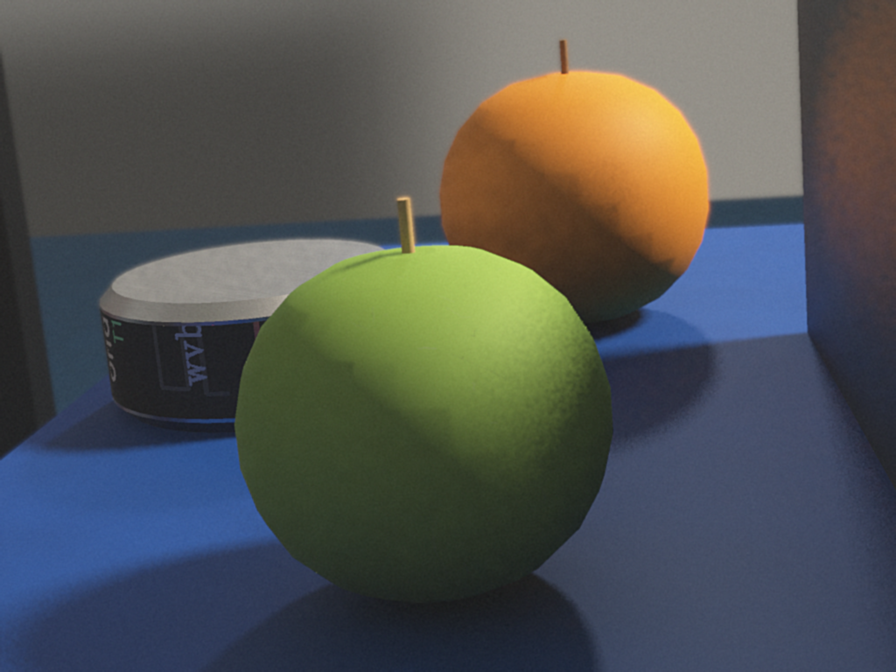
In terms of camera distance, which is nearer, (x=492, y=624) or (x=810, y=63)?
(x=492, y=624)

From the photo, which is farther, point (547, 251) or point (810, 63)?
point (547, 251)

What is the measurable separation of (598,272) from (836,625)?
0.647 feet

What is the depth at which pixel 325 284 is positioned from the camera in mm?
302

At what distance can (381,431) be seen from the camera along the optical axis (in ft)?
0.923

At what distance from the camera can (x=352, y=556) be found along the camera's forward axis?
29.2 centimetres

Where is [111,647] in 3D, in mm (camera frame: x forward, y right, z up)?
(308, -63, -58)

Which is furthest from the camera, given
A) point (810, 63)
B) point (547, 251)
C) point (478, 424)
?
point (547, 251)

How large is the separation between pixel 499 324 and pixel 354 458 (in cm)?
3.5

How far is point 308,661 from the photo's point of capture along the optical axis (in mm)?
295

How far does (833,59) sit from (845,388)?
0.081 meters

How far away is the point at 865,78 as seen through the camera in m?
0.354

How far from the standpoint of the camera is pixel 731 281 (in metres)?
0.544

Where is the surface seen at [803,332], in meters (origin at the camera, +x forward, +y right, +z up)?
(0.477, 0.103, 0.001)

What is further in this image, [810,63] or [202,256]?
[202,256]

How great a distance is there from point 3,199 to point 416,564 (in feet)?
4.784

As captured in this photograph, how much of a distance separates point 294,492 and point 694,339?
0.702 ft

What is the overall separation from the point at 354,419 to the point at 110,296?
7.15 inches

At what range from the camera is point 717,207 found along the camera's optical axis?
4.624 meters

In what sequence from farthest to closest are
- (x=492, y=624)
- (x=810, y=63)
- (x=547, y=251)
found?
(x=547, y=251) → (x=810, y=63) → (x=492, y=624)

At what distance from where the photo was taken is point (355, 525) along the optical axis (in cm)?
28.7

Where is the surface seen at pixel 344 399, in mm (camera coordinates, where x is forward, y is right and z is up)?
(284, -18, -11)

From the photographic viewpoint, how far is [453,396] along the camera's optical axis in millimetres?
281
